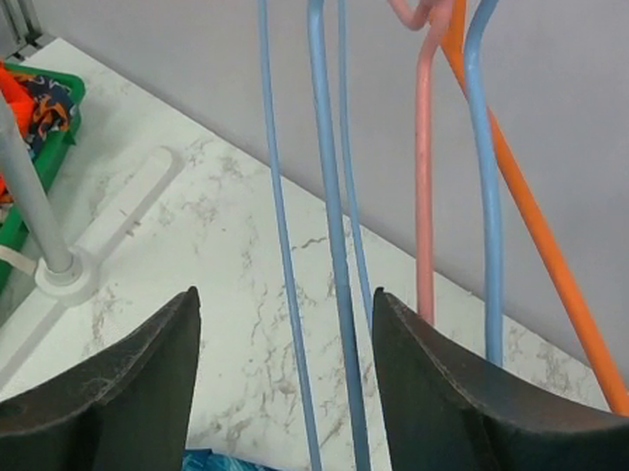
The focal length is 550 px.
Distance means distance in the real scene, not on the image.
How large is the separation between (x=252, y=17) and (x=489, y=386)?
50.7 cm

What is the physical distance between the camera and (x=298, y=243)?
625mm

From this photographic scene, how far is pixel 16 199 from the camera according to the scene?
0.41 m

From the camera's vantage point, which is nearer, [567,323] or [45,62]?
[567,323]

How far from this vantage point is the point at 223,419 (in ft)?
1.69

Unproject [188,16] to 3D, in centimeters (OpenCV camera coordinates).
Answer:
(-13.3, -23.3, 57.2)

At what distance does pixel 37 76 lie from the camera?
0.57m

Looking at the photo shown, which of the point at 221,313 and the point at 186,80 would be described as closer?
the point at 221,313

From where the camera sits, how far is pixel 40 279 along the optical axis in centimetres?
52.7

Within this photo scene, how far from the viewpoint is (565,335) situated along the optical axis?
1.974 ft

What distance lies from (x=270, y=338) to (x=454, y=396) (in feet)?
1.62

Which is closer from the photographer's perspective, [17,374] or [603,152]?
[603,152]

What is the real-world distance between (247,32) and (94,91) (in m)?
0.26

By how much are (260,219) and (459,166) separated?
23.4 centimetres

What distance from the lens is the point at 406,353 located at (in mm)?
104

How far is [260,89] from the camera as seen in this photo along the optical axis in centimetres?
59.1

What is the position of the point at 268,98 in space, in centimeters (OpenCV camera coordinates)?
(-4.8, -14.4, 57.6)
